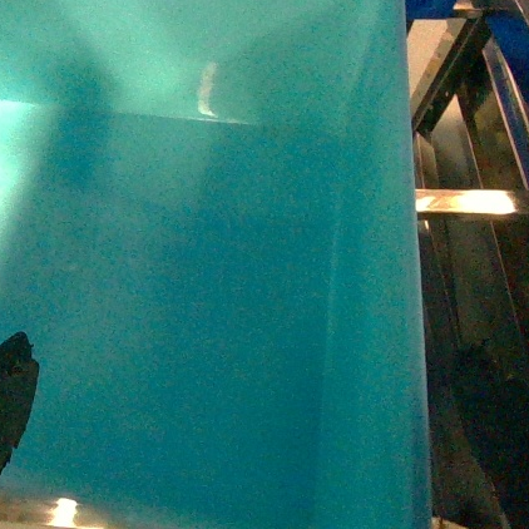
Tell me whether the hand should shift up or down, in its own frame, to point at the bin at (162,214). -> Down
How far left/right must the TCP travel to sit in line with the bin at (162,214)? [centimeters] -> Left 3.5 cm
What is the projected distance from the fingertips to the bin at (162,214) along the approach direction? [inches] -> 7.3 in
